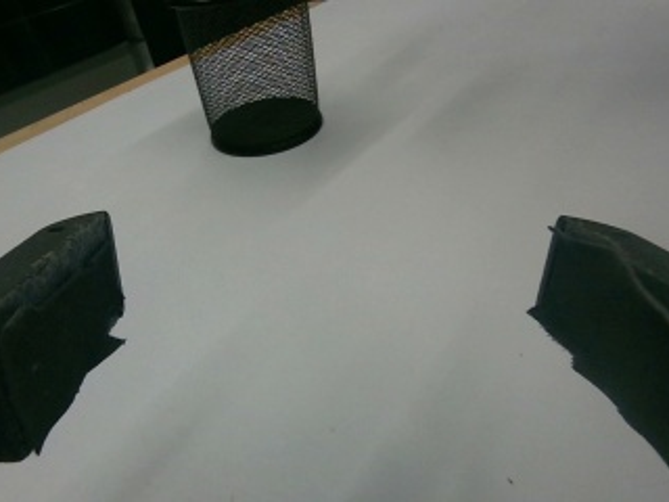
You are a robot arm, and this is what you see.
**Question:** camera to the surface at (176,82) distance pls
Report lengths in centimetres. Just the number.
**Answer:** 44.7

**Question:** Estimate the true distance between the cup at (258,72) and the surface at (515,461). Report lengths in centimetres. Just the number.
**Answer:** 24.7

**Question:** Estimate how far from the lens the surface at (11,346) is. Report lengths in centimetres. Just the number.
**Answer:** 5.9

**Question:** What is the distance between the camera and the cup at (258,72), in centimetres? Just the number.
**Answer:** 28.1

